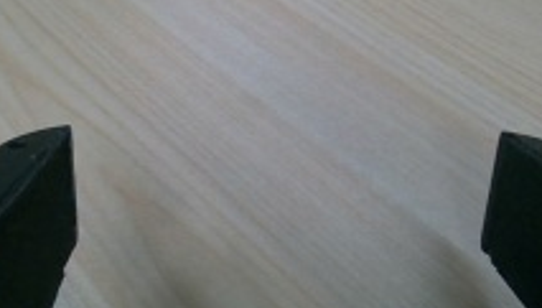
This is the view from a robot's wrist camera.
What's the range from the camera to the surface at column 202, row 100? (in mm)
138

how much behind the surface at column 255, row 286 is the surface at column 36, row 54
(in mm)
33

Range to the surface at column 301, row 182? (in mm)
127

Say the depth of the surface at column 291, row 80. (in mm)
140

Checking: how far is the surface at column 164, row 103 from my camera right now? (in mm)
139

